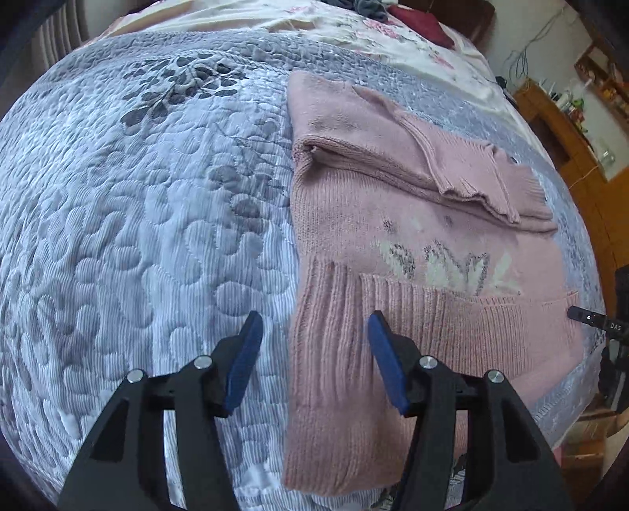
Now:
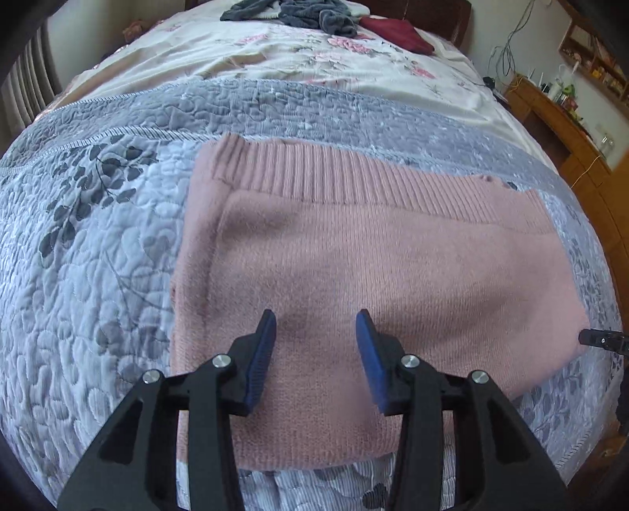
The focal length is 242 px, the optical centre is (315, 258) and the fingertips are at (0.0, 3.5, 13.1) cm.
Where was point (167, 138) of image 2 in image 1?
[252, 65]
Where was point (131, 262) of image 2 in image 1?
[245, 131]
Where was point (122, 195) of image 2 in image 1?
[221, 93]
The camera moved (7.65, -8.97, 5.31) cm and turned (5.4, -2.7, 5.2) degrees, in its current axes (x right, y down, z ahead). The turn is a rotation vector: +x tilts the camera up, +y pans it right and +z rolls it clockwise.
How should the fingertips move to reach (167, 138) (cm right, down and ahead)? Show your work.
Same point in image 1: (252, 65)
Lens distortion: too large to triangulate
Estimated depth ≈ 21.7 cm
Right of the camera ≈ -17.3 cm
Down from the camera ≈ -14.0 cm
From the fingertips = (right, down, depth) − fingertips = (-17.3, -14.0, 21.7) − (0.0, 3.5, 13.1) = (-17.3, -17.5, 8.6) cm
Between the fingers? no
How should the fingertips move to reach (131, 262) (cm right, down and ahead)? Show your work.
Same point in image 1: (245, 131)
Lens distortion: too large to triangulate
Estimated depth ≈ 14.2 cm
Right of the camera ≈ -13.8 cm
Down from the camera ≈ 0.3 cm
From the fingertips = (right, down, depth) − fingertips = (-13.8, 0.3, 14.2) − (0.0, 3.5, 13.1) = (-13.8, -3.2, 1.1) cm
Between the fingers? no
